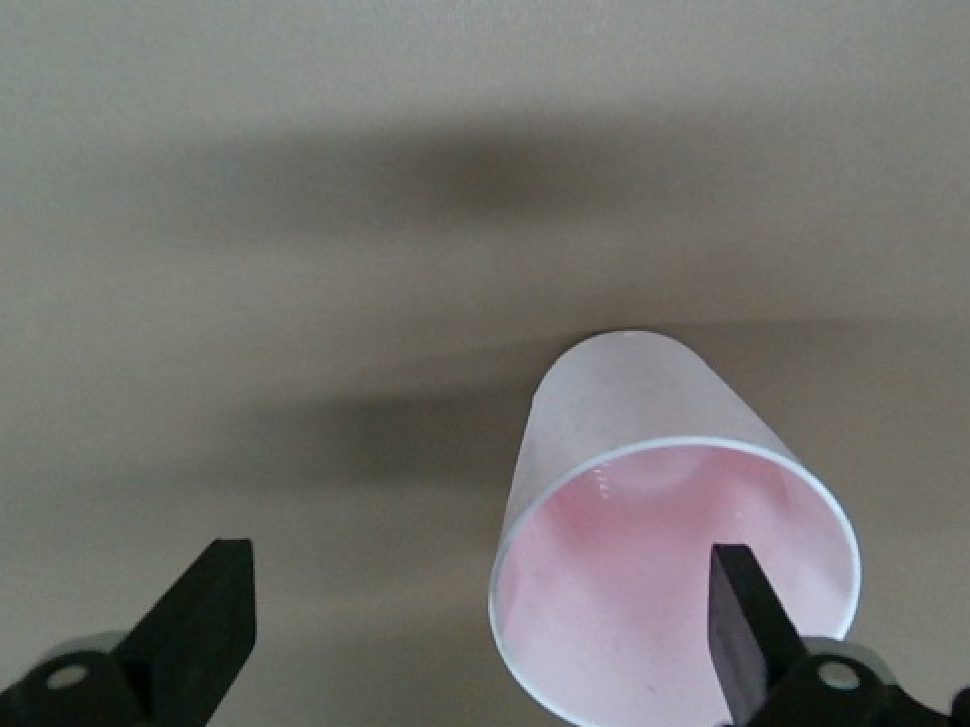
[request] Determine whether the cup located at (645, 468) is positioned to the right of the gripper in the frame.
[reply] yes
